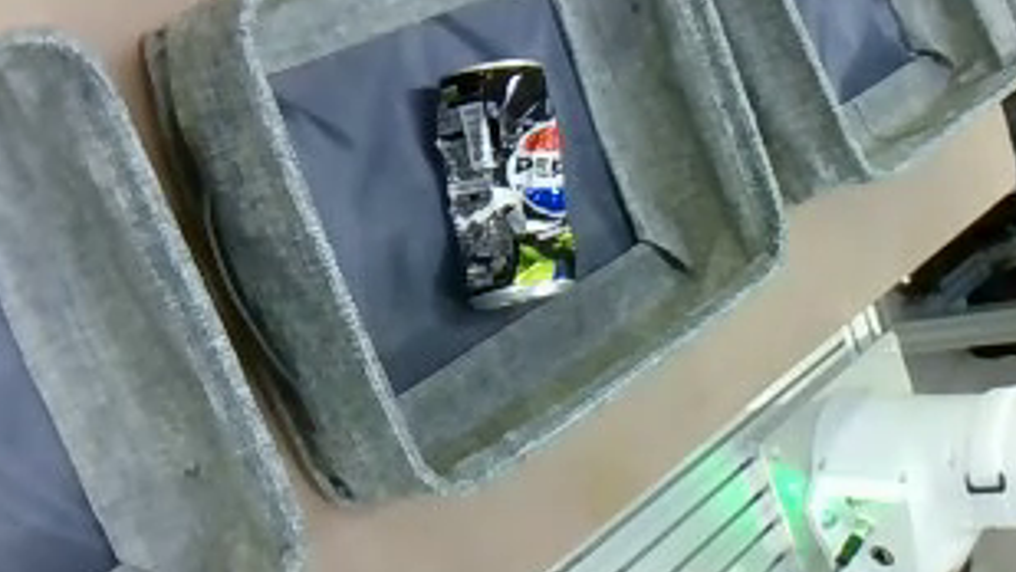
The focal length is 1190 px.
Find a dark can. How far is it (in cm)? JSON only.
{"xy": [494, 126], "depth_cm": 53.6}
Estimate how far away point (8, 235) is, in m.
0.40
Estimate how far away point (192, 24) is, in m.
0.42
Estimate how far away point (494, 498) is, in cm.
58.5
